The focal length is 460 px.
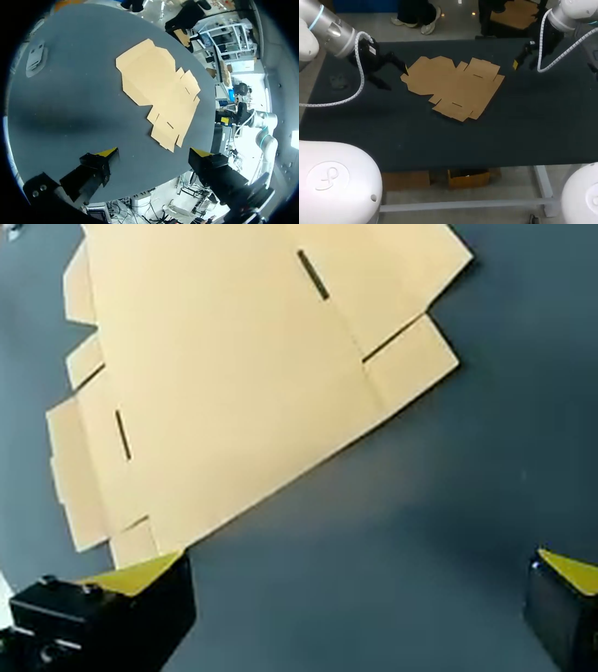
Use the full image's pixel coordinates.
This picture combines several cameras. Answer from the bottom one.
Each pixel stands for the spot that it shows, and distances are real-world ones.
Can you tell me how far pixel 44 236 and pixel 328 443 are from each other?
51.1cm

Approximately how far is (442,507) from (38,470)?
0.40m

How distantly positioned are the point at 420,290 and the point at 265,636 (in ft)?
0.73

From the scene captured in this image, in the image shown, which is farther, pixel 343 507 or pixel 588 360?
pixel 343 507

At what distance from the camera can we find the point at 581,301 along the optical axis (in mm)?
190

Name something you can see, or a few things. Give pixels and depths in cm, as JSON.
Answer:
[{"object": "blank", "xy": [240, 314], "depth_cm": 29.8}]

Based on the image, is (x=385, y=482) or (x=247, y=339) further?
(x=247, y=339)

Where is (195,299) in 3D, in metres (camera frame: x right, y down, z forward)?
(-0.079, -0.107, 0.323)

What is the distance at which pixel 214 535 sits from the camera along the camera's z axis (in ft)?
0.96

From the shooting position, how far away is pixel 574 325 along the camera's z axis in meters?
0.19

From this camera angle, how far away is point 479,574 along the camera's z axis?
20.8 centimetres

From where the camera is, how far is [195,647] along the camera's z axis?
0.972 ft

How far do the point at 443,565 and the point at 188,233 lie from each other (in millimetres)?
309

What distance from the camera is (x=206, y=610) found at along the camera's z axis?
292 mm

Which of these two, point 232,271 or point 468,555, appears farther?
point 232,271

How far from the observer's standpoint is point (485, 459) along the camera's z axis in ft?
0.69

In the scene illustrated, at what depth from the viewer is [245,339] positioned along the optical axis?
11.58 inches

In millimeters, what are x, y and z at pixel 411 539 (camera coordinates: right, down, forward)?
(56, 48, 227)
